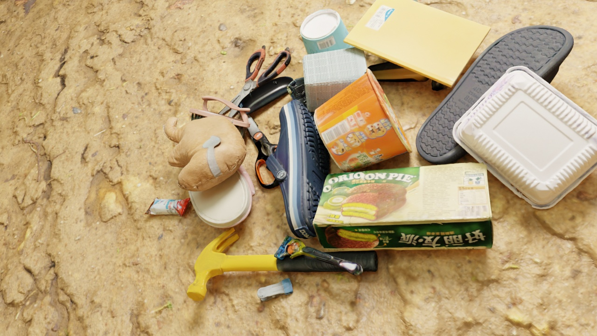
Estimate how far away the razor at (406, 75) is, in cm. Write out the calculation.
Edge pixels: (373, 73), (445, 86)
True size across the line of sight ≈ 13.4 cm
Apparent size = sqrt((445 - 373)^2 + (86 - 73)^2) = 73 px
Focal length ≈ 430 px
Depth = focal length * true size / apparent size = 430 * 13.4 / 73 = 78.9 cm
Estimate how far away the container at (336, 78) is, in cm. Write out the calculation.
Edge pixels: (302, 68), (367, 68)
True size across the line of sight ≈ 11.8 cm
Apparent size = 367 - 302 = 65 px
Depth = focal length * true size / apparent size = 430 * 11.8 / 65 = 78.1 cm
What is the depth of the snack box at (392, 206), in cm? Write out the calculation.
Edge pixels: (316, 208), (490, 205)
True size across the line of sight ≈ 25.4 cm
Apparent size = sqrt((490 - 316)^2 + (208 - 205)^2) = 174 px
Depth = focal length * true size / apparent size = 430 * 25.4 / 174 = 62.8 cm
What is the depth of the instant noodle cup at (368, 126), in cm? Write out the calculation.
Edge pixels: (367, 68), (408, 151)
True size across the line of sight ≈ 15.2 cm
Apparent size = sqrt((408 - 367)^2 + (151 - 68)^2) = 93 px
Depth = focal length * true size / apparent size = 430 * 15.2 / 93 = 70.3 cm
